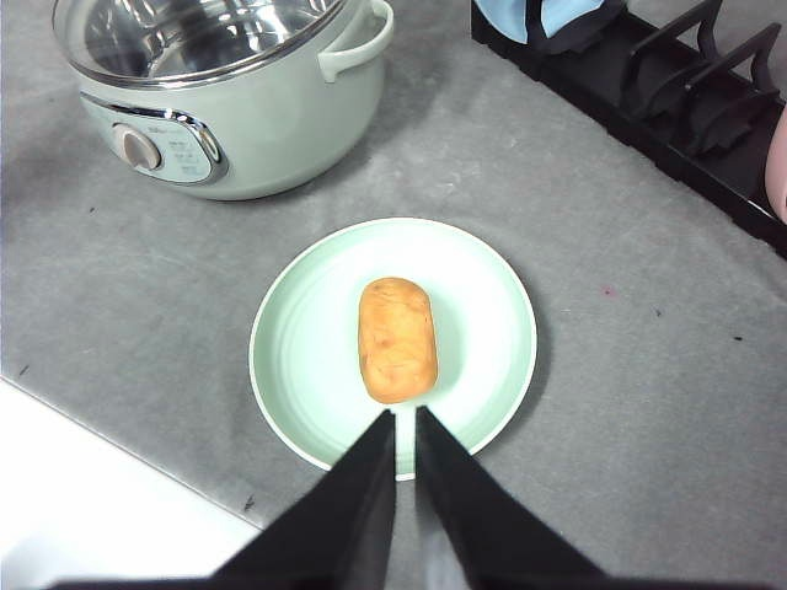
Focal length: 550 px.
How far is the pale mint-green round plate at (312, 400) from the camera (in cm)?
38.2
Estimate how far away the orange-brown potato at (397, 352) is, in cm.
36.7
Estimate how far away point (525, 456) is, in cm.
36.1
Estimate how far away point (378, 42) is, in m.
0.396
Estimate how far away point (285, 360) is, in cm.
40.0
